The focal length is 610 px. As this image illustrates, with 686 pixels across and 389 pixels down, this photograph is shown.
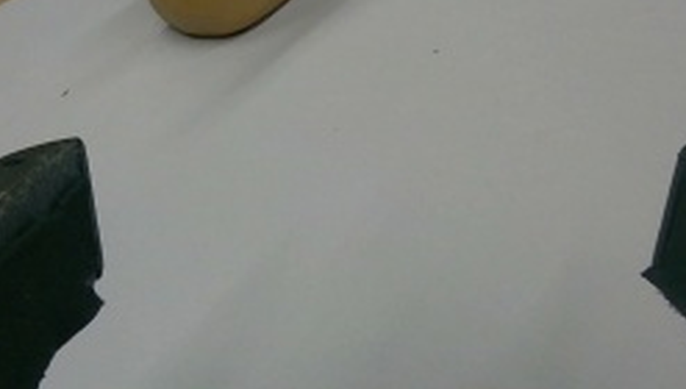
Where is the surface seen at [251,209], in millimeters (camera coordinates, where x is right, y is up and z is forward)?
(-32, -5, 208)

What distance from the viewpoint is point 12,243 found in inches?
2.93

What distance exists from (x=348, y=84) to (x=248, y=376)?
0.431 ft

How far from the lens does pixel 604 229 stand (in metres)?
0.18

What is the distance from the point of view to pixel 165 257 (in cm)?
20.0

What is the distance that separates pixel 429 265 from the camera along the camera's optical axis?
17.8cm

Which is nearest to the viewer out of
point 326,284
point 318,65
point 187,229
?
point 326,284

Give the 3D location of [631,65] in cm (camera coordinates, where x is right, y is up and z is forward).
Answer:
(10.8, 4.8, 22.6)

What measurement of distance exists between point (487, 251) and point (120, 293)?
115 mm

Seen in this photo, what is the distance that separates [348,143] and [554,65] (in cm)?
8.6

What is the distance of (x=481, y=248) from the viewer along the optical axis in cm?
17.9

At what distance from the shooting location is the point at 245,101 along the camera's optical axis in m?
0.26

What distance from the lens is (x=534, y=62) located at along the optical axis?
0.24 meters

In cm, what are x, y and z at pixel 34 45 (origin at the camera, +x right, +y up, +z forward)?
(-17.4, 8.4, 33.5)

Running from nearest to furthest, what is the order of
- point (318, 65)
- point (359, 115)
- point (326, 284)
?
point (326, 284) < point (359, 115) < point (318, 65)

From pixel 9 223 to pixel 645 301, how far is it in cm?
14.8

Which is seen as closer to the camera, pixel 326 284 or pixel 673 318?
pixel 673 318

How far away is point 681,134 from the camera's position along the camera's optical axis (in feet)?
0.65

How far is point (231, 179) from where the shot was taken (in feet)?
0.73

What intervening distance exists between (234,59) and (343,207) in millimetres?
116

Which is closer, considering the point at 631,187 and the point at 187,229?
the point at 631,187

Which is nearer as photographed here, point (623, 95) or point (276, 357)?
point (276, 357)

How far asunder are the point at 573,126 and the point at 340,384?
0.12m
